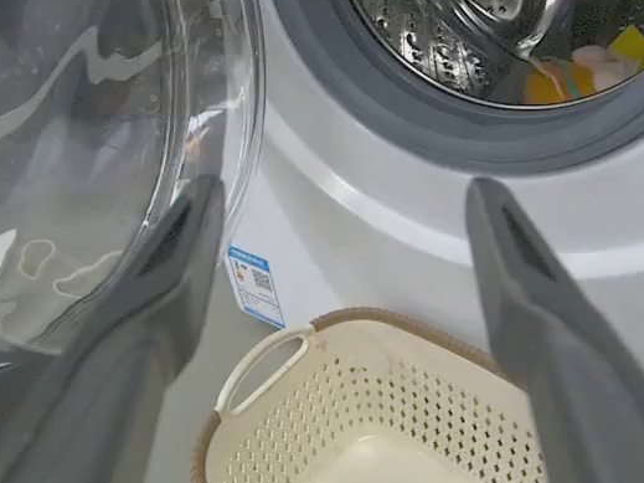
point (364, 88) depth estimate: 50.1 cm
point (355, 217) depth estimate: 56.2 cm
point (356, 99) depth estimate: 50.3 cm
point (204, 404) depth estimate: 73.9 cm
point (469, 340) depth estimate: 55.8 cm
point (366, 66) depth estimate: 52.3 cm
distance camera to point (365, 145): 52.5 cm
point (355, 217) / point (366, 66) distance: 13.8 cm
